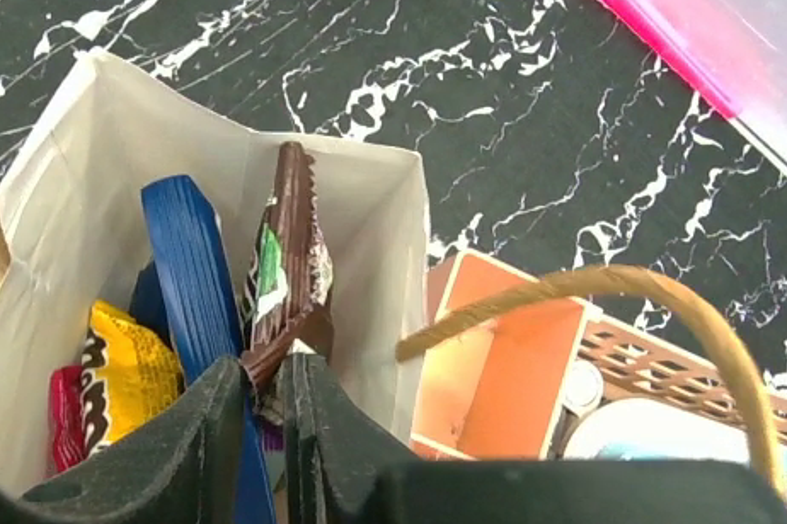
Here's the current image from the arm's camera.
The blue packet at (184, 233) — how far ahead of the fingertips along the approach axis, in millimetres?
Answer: 46 millimetres in the pointing direction.
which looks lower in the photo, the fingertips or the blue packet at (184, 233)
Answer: In the photo, the fingertips appear lower than the blue packet at (184, 233).
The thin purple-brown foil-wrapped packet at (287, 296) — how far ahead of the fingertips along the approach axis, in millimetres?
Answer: 14 millimetres in the pointing direction.
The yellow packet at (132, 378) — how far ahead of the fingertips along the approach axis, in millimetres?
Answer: 49 millimetres in the pointing direction.
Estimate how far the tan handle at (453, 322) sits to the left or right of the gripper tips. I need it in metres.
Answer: Roughly 0.041 metres right.
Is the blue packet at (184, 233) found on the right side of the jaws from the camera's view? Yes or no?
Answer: no
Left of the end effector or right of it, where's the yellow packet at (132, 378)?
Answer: Going by the photo, left.
